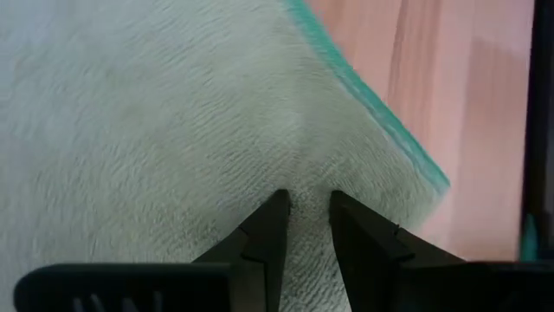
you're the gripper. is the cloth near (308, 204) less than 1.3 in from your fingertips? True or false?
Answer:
true
